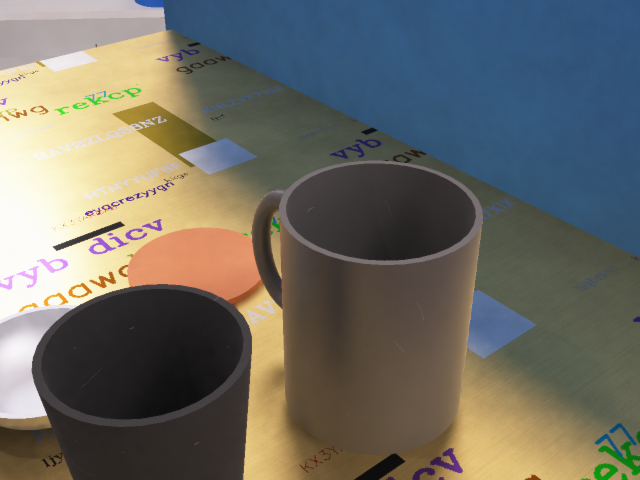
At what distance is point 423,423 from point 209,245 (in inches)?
8.00

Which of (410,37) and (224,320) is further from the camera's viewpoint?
(410,37)

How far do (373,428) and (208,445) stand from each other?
0.125 meters

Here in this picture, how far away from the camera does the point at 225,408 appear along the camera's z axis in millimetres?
263

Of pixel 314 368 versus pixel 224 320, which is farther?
pixel 314 368

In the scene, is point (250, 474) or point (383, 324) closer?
point (383, 324)

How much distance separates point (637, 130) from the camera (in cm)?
48.9

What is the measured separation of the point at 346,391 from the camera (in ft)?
1.196

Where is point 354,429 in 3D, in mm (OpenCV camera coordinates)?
(16, 86, 376)

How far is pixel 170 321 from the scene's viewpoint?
31.0cm

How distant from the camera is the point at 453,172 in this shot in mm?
614

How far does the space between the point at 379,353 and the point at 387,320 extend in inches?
0.70

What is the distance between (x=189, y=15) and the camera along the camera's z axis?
2.774ft

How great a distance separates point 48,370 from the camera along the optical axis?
27.7 cm

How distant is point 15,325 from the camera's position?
43.1cm

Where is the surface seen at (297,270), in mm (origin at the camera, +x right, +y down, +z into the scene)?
(-9, 13, 349)

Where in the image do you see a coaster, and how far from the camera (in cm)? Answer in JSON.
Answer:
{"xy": [199, 262], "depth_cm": 50.8}

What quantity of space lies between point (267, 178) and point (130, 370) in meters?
0.307
